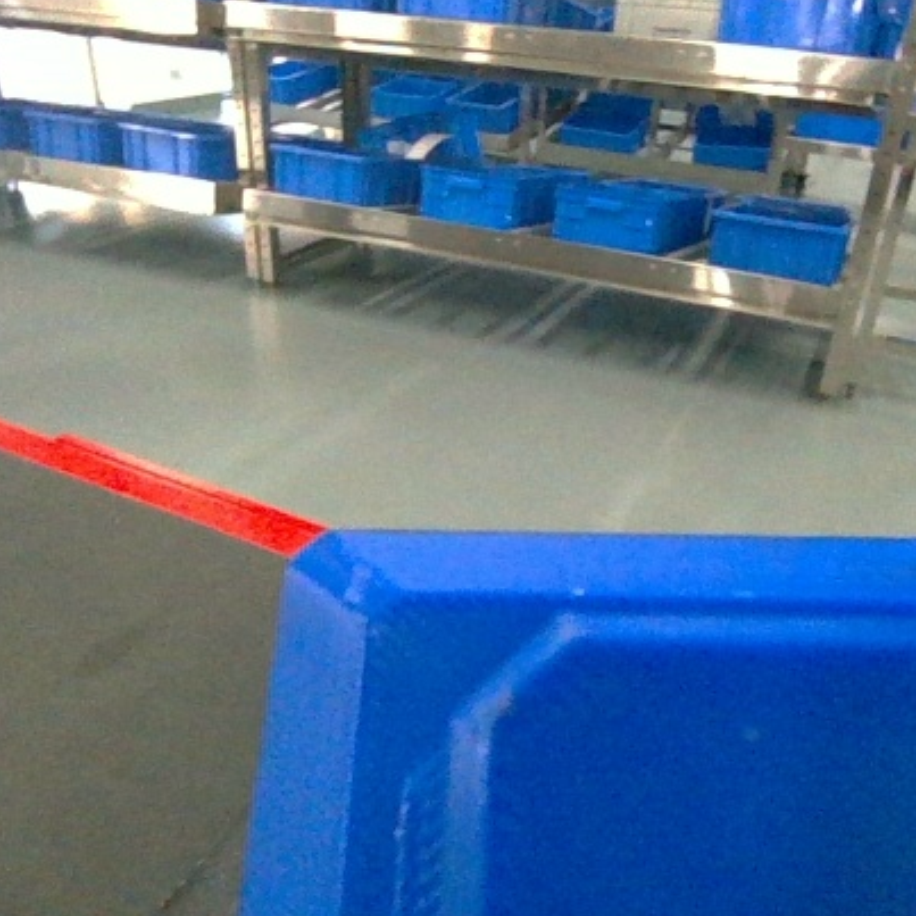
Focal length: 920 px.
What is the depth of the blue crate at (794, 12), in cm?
219.7
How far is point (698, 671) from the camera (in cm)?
6.7
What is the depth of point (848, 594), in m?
0.073
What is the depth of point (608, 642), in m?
0.066
